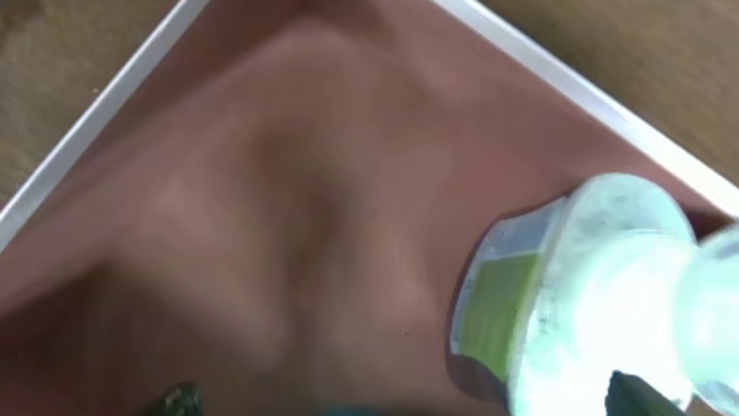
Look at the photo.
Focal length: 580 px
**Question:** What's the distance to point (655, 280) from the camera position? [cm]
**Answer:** 13.0 cm.

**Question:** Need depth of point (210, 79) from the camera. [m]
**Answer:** 0.227 m.

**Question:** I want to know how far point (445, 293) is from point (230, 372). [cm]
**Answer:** 9.9 cm.

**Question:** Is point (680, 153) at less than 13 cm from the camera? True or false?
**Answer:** False.

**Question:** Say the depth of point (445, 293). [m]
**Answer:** 0.260 m.

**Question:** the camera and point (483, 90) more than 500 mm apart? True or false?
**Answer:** False.

